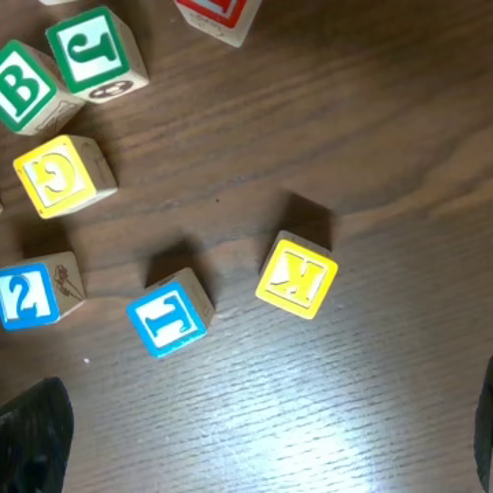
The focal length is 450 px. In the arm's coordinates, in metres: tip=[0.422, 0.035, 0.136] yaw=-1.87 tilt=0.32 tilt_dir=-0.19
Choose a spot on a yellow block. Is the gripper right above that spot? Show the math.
Yellow block: at (297, 280)
Going straight down, the gripper lands at: (274, 292)
Offset right in the picture ≈ 0.011 m
Offset up in the picture ≈ 0.005 m
Picture right, in the arm's axes = (cos(yaw), sin(yaw)) = (cos(-1.87), sin(-1.87)) = (-0.295, -0.956)
Picture up, in the arm's axes = (-sin(yaw), cos(yaw)) = (0.956, -0.295)
Move = offset right * picture right + offset up * picture up = 0.011 * (-0.295, -0.956) + 0.005 * (0.956, -0.295) = (0.002, -0.012) m
New position = tip + move = (0.422, 0.035) + (0.002, -0.012) = (0.424, 0.023) m
Length of the move = sqrt(0.002^2 + (-0.012)^2) = 0.012 m
Lined up (within 0.02 m)? 0.012 < 0.02, so yes
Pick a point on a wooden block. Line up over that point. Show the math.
Wooden block: at (19, 89)
Going straight down, the gripper lands at: (274, 292)
Offset right in the picture ≈ -0.114 m
Offset up in the picture ≈ 0.091 m
Picture right, in the arm's axes = (cos(yaw), sin(yaw)) = (cos(-1.87), sin(-1.87)) = (-0.295, -0.956)
Picture up, in the arm's axes = (-sin(yaw), cos(yaw)) = (0.956, -0.295)
Move = offset right * picture right + offset up * picture up = -0.114 * (-0.295, -0.956) + 0.091 * (0.956, -0.295) = (0.121, 0.082) m
New position = tip + move = (0.422, 0.035) + (0.121, 0.082) = (0.543, 0.117) m
Length of the move = sqrt(0.121^2 + 0.082^2) = 0.146 m
Lined up before the move (within 0.02 m)? 0.146 >= 0.02, so no
